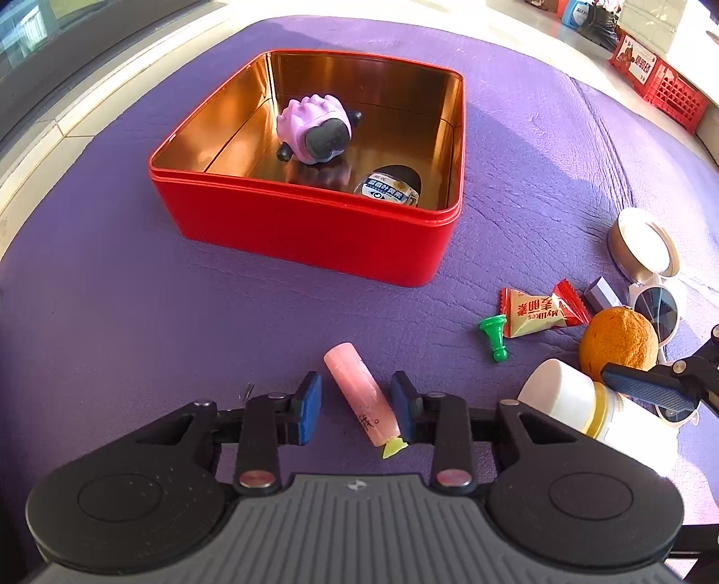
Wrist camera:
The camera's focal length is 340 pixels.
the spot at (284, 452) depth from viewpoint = 15.2 centimetres
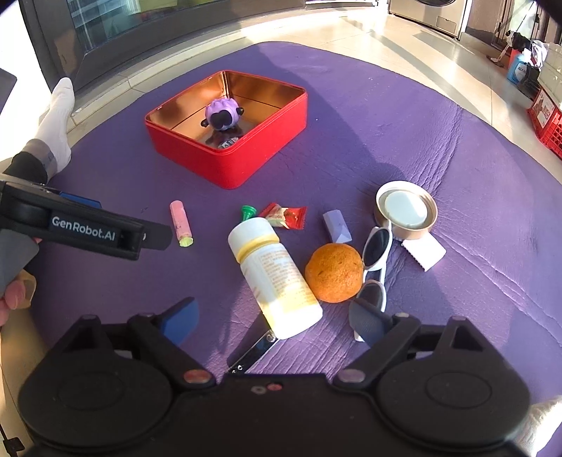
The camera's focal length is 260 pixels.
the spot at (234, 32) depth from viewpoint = 71.1 centimetres
